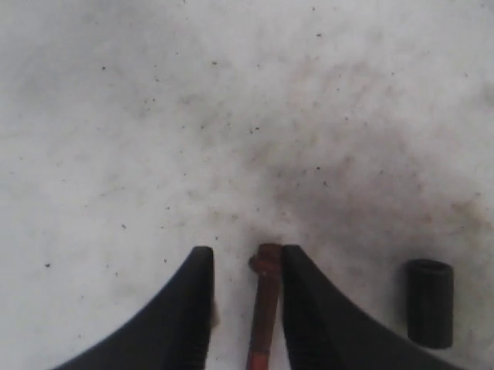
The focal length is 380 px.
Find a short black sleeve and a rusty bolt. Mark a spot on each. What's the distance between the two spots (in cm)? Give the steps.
Short black sleeve: at (430, 303), depth ≈ 15.7 cm
Rusty bolt: at (264, 309), depth ≈ 16.9 cm
Offset across the image ≈ 6.8 cm
Depth offset = 16.9 − 15.7 = 1.2 cm
Distance = √(offset across the image² + depth offset²) = √(6.8² + 1.2²) = 6.9 cm
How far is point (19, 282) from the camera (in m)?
0.177
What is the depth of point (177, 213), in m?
0.173
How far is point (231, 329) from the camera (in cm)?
17.6
